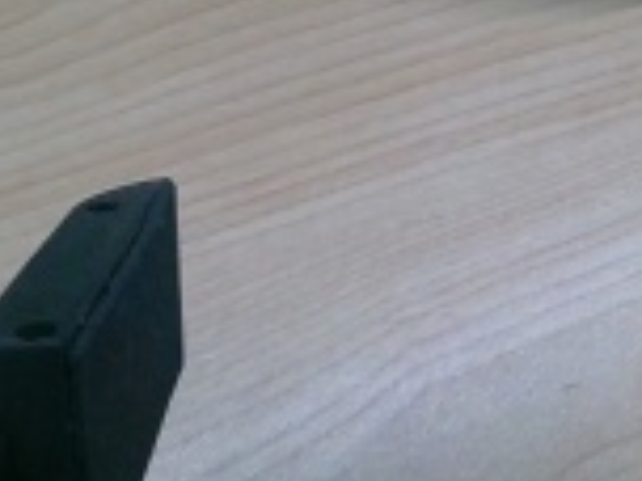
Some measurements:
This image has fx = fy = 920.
Measure the straight-line distance from the spot at 449,402 to the spot at 635,394.
(A) 3.2 cm
(B) 6.4 cm
A
Say which is nearer to the lens: the spot at 166,6 or the spot at 103,289.
(A) the spot at 103,289
(B) the spot at 166,6
A
Say the depth of the spot at 606,175.
(A) 8.5 cm
(B) 18.3 cm
B
Depth of the spot at 27,44 from the viewer?
(A) 19.9 cm
(B) 9.1 cm
A
Camera distance of the spot at 635,394?
(A) 7.4 cm
(B) 15.3 cm
(C) 3.6 cm
(D) 1.7 cm
B
Now find how far the spot at 606,175 is from the spot at 166,6.
(A) 1.7 cm
(B) 10.5 cm
(C) 5.7 cm
(D) 3.1 cm
B
What is the true 3D distance from the spot at 103,289 to the spot at 27,44?
(A) 7.6 cm
(B) 2.4 cm
(C) 4.2 cm
(D) 13.7 cm
D
Looking at this photo, what's the depth of the spot at 272,221?
(A) 17.2 cm
(B) 37.2 cm
A
